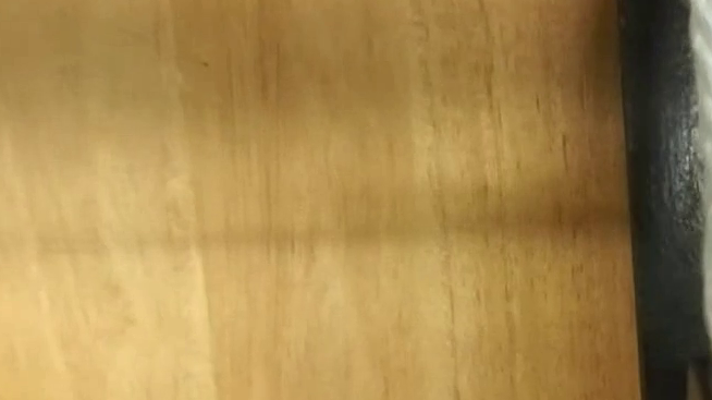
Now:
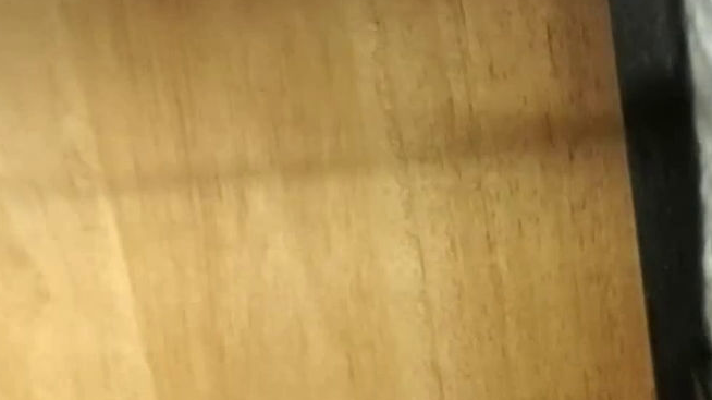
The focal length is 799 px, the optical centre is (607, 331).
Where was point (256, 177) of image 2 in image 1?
[324, 236]
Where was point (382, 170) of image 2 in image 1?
[427, 235]
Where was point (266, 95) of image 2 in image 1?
[340, 173]
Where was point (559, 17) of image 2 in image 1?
[571, 131]
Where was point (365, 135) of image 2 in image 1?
[416, 208]
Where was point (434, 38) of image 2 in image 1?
[477, 139]
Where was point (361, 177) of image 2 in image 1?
[410, 239]
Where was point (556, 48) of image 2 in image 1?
[568, 153]
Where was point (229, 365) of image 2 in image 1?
[283, 385]
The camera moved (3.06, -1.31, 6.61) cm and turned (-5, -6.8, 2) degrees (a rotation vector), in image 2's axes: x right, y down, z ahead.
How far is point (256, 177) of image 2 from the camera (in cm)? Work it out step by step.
In image 1: (324, 236)
Lens distortion: small
Corrected for the turn = (324, 236) rotated by (5, 6.8, -2) degrees = (420, 177)
Parallax in x = 420 − 256 = 164 px
Pixels from centre = 420 − 607 = -187 px
Depth = (focal length × move right − pixels from centre × move ahead) / parallax = (799 × 3.06 − (-187) × 6.61) / 164 = (2444.94 − (-1236.07)) / 164 = 3681.01 / 164 = 22.4 cm
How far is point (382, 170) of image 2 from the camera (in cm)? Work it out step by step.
In image 1: (427, 235)
Lens distortion: small
Corrected for the turn = (427, 235) rotated by (5, 6.8, -2) degrees = (518, 171)
Parallax in x = 518 − 382 = 136 px
Pixels from centre = 518 − 607 = -89 px
Depth = (focal length × move right − pixels from centre × move ahead) / parallax = (799 × 3.06 − (-89) × 6.61) / 136 = (2444.94 − (-588.29)) / 136 = 3033.23 / 136 = 22.3 cm
